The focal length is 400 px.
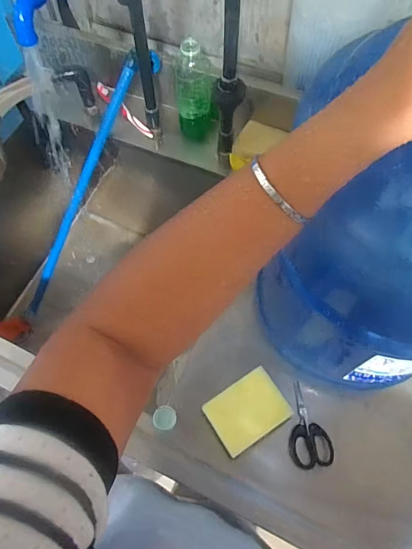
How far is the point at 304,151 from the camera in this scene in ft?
0.723

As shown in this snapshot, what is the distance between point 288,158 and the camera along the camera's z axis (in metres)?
0.224

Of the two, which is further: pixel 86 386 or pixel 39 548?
pixel 86 386

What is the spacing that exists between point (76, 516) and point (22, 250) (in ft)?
2.974

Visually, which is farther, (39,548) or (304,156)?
(304,156)

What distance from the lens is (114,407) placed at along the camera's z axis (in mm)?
234

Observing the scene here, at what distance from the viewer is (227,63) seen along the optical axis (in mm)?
591

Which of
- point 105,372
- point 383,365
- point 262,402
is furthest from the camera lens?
point 262,402

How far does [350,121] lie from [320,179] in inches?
1.26

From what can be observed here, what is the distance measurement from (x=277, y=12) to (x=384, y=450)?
2.406 ft

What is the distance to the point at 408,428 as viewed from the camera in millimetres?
551

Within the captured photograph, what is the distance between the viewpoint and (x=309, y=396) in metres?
0.579

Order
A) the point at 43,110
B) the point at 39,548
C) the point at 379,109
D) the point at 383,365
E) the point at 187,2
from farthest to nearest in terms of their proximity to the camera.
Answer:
1. the point at 187,2
2. the point at 43,110
3. the point at 383,365
4. the point at 379,109
5. the point at 39,548

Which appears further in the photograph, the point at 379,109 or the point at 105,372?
the point at 105,372

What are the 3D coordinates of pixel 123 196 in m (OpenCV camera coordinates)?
(-0.284, -0.264, 1.348)

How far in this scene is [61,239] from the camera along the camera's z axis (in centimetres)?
90.1

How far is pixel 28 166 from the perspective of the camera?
0.881 m

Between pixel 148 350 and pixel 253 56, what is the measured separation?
74.6 centimetres

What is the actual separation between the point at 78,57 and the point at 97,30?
17.6cm

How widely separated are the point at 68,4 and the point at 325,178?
94.9 centimetres

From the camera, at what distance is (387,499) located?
525 millimetres

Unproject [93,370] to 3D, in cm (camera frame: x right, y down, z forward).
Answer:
(-6.6, 5.6, 22.9)

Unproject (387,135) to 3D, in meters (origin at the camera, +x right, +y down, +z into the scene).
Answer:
(0.093, -0.072, 0.212)
